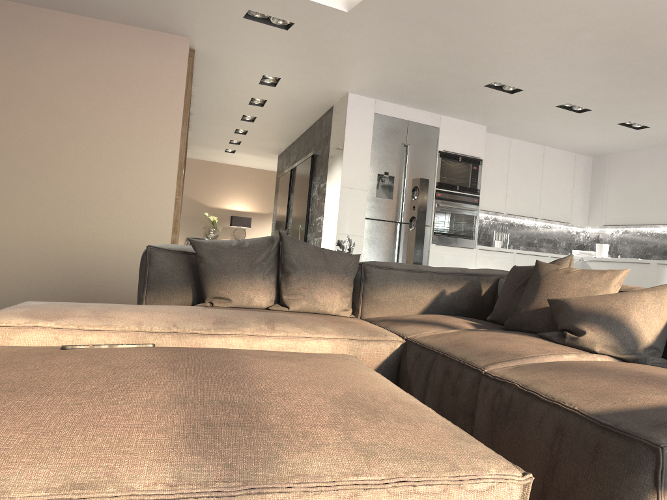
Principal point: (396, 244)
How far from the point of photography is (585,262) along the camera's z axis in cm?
795

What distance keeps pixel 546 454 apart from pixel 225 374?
0.78m

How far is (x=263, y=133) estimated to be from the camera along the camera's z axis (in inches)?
343

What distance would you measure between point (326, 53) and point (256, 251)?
2.92m

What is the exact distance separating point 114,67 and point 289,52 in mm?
1458

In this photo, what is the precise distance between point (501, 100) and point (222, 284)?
428cm

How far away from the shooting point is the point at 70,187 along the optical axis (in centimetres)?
467

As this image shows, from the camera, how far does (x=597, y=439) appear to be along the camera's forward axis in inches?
48.8

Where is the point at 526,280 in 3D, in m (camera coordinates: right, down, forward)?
(0.63, 0.18, 2.77)

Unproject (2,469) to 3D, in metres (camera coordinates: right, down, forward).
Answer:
(-0.49, 0.28, 0.71)

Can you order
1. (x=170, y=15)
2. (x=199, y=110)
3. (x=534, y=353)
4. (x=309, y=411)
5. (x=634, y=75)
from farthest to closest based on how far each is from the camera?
(x=199, y=110)
(x=634, y=75)
(x=170, y=15)
(x=534, y=353)
(x=309, y=411)

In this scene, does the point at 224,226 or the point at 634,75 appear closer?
the point at 634,75

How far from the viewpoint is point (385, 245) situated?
255 inches

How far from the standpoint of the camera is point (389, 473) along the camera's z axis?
83 centimetres

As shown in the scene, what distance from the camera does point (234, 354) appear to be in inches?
54.1

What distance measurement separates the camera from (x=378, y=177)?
259 inches

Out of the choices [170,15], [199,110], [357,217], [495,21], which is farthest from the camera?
[199,110]

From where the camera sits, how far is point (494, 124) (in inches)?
278

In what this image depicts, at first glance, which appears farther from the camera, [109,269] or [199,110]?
[199,110]

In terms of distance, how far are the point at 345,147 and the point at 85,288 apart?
288 cm

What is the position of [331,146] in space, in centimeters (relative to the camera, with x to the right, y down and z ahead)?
(-76, -114, 671)

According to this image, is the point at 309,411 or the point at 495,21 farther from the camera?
the point at 495,21

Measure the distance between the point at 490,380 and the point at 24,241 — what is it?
4.34 meters
